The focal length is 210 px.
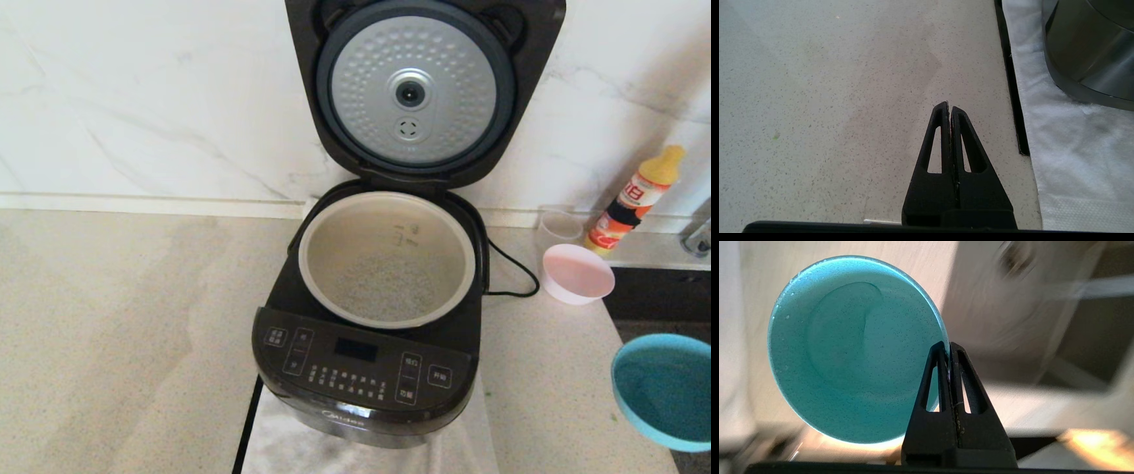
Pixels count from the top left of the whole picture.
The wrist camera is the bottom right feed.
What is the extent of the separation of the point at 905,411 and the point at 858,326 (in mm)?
79

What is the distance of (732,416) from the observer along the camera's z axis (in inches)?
12.06

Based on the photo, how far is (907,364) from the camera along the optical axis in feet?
0.584

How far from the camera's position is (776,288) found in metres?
0.269

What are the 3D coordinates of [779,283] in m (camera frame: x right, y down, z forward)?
(-0.192, -0.097, 0.268)

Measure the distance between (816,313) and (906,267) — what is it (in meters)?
0.186

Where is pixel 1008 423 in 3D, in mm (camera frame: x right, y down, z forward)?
(172, 140, 441)

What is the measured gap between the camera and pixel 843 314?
6.36 inches

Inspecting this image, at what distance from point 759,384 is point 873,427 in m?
0.246

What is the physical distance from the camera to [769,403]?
0.315m

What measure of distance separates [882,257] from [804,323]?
183 millimetres

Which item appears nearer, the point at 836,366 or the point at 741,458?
the point at 836,366

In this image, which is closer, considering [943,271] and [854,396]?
[854,396]

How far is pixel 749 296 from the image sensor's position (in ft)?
0.858

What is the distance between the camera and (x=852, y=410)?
16.8cm

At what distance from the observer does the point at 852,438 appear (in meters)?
0.149

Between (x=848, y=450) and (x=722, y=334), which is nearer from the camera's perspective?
(x=722, y=334)

